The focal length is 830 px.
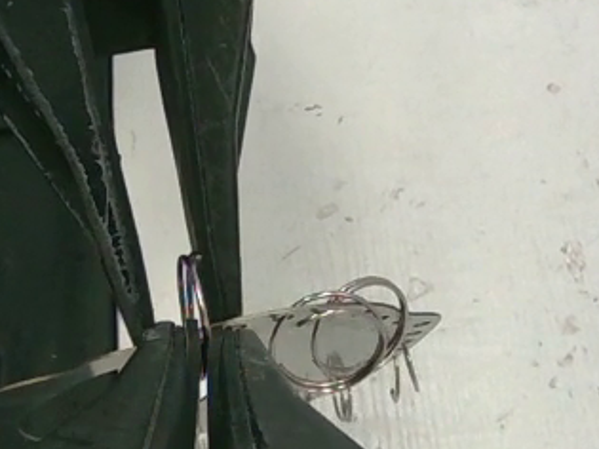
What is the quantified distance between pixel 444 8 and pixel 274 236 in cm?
17.4

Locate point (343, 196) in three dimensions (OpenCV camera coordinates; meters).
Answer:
(0.021, -0.014, 0.430)

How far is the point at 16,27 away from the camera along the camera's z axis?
0.138m

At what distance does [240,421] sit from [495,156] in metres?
0.367

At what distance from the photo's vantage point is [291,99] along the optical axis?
45.3 centimetres

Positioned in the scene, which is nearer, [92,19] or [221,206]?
[221,206]

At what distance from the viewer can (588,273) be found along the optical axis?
41.8 cm

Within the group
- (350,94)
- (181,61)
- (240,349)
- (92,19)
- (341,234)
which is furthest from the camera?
(350,94)

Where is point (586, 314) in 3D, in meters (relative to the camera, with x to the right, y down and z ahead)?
(0.136, 0.043, 0.408)

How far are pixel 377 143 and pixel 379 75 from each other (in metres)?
0.044

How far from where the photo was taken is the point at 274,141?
44.2 centimetres

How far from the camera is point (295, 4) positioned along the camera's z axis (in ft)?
1.584

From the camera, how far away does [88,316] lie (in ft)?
1.290

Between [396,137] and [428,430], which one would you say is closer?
[428,430]

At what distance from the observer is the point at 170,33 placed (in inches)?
5.76

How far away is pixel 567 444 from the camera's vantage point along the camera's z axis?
381 mm

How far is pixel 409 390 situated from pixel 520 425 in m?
0.051

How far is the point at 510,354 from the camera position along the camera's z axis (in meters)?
0.398

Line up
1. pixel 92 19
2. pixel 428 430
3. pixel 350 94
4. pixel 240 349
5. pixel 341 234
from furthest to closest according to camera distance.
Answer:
1. pixel 350 94
2. pixel 341 234
3. pixel 428 430
4. pixel 92 19
5. pixel 240 349

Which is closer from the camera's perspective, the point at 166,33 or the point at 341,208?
the point at 166,33

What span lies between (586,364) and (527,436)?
0.152ft

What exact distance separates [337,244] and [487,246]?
0.074m

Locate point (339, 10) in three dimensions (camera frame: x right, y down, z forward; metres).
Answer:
(0.022, -0.123, 0.482)
